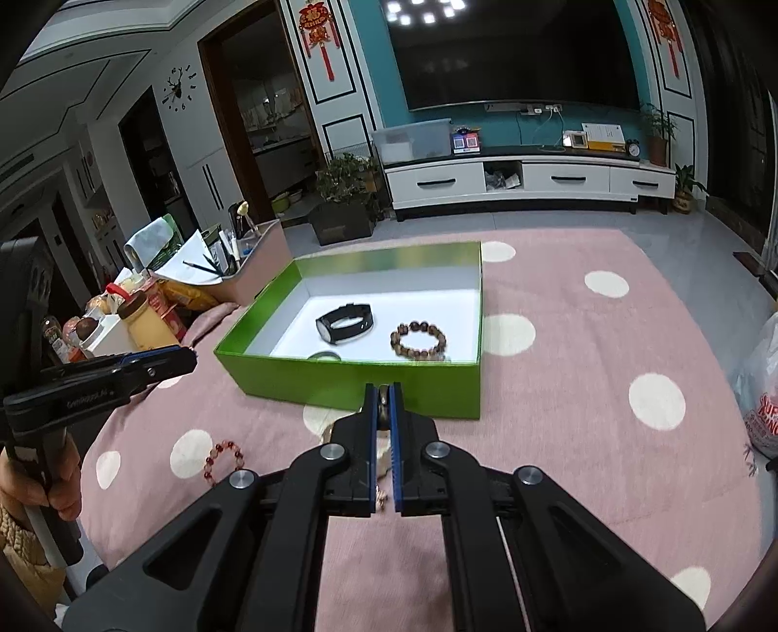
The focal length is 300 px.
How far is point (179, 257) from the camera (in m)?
0.544
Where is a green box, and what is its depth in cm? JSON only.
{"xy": [436, 389], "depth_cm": 22.6}
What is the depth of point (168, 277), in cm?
41.9
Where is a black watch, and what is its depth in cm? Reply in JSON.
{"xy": [330, 334], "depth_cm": 35.7}
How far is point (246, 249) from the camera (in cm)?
57.5
